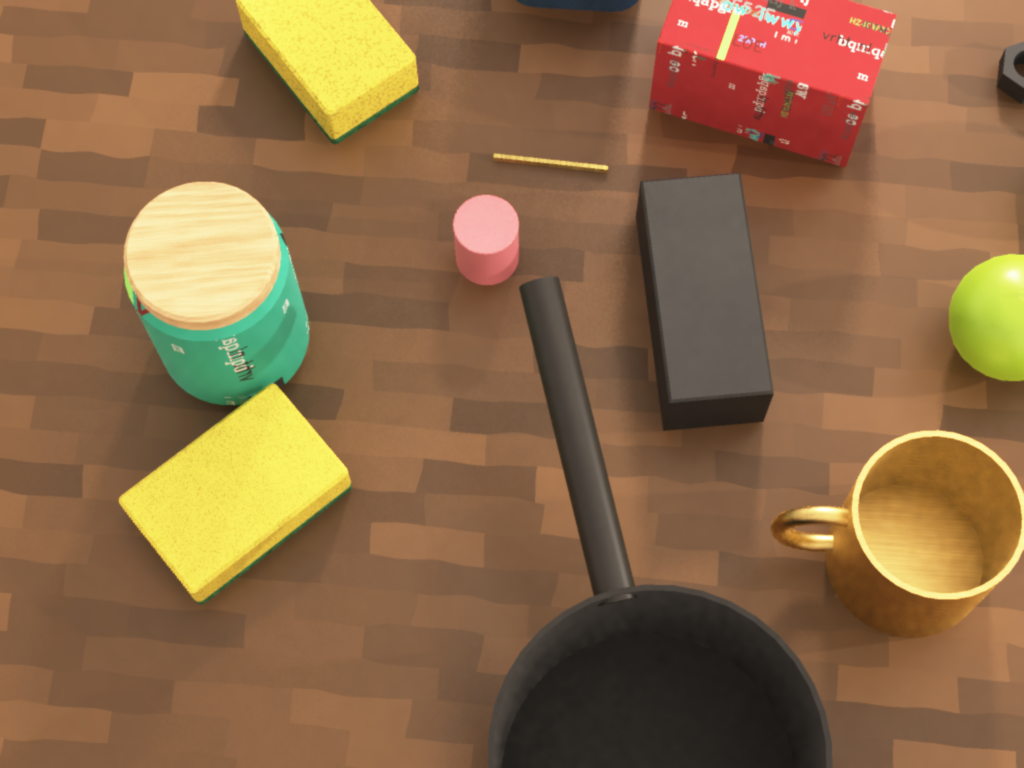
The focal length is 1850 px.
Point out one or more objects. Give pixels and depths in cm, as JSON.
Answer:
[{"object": "sponge", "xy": [236, 493], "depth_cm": 102.6}]

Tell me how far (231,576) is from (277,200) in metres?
0.237

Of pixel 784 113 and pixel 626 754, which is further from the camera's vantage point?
pixel 784 113

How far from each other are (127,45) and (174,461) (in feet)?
0.951

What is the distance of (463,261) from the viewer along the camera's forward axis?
3.550 feet

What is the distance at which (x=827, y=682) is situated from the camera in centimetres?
101.8

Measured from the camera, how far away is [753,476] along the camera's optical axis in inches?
41.69

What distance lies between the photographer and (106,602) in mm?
1036

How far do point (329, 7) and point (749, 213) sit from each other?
0.283 meters

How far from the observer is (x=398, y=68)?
1.107m

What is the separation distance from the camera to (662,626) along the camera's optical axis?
1006 mm

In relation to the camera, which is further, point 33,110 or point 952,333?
point 33,110

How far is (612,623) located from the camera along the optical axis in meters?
0.992

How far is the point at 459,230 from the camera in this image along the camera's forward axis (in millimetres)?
1063

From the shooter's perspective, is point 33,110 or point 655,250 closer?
point 655,250

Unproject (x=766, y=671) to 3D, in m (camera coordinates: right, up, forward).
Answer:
(0.135, -0.152, 0.980)

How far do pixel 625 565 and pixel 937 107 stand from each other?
38.6 cm

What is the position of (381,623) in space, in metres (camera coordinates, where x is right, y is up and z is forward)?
(-0.073, -0.133, 1.031)
